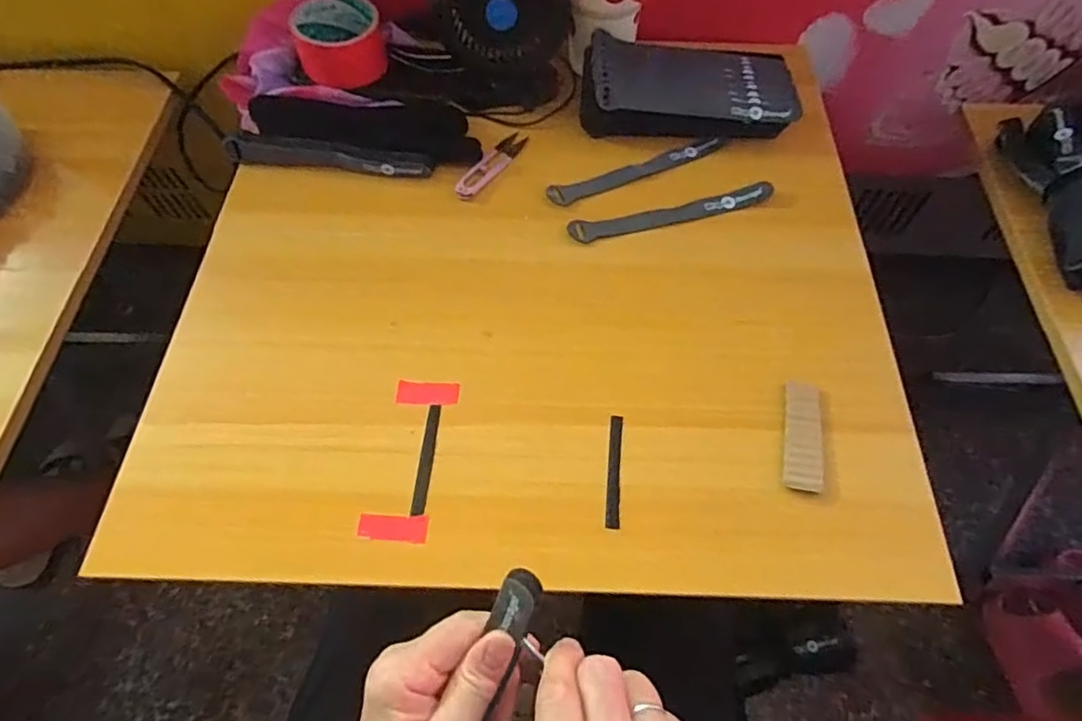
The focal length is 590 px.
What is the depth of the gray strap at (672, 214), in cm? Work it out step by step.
Endpoints: (568, 234), (773, 193)
True size ≈ 19.3 cm
Size in the image = √((773 − 568)² + (234 − 193)²) = 209 px
Distance from the camera = focal length × true size ÷ size in the image = 590 × 19.3 ÷ 209 = 54.5 cm
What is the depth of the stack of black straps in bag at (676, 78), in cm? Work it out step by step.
Endpoints: (580, 83), (796, 86)
True size ≈ 21.2 cm
Size in the image = √((796 − 580)² + (86 − 83)²) = 216 px
Distance from the camera = focal length × true size ÷ size in the image = 590 × 21.2 ÷ 216 = 57.9 cm
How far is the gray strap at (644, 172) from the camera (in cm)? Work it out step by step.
Endpoints: (546, 198), (725, 143)
True size ≈ 18.2 cm
Size in the image = √((725 − 546)² + (198 − 143)²) = 187 px
Distance from the camera = focal length × true size ÷ size in the image = 590 × 18.2 ÷ 187 = 57.4 cm
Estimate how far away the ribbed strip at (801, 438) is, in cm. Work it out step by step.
Endpoints: (804, 383), (803, 493)
True size ≈ 8.3 cm
Size in the image = √((804 − 803)² + (493 − 383)²) = 110 px
Distance from the camera = focal length × true size ÷ size in the image = 590 × 8.3 ÷ 110 = 44.5 cm
